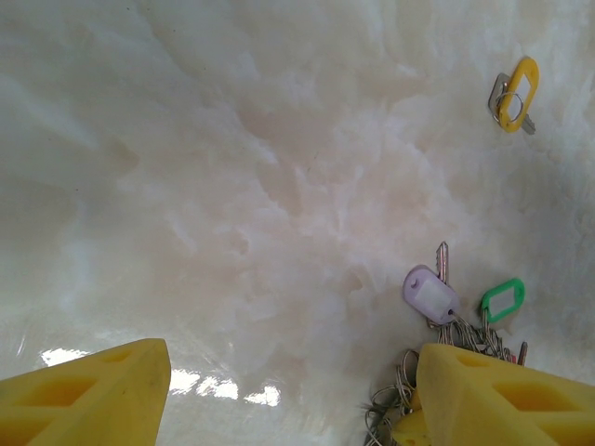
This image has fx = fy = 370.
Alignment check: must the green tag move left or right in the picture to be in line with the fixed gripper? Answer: left
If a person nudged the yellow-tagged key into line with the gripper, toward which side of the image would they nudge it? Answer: left
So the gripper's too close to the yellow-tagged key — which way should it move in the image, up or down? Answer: down
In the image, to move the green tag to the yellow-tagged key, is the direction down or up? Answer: up
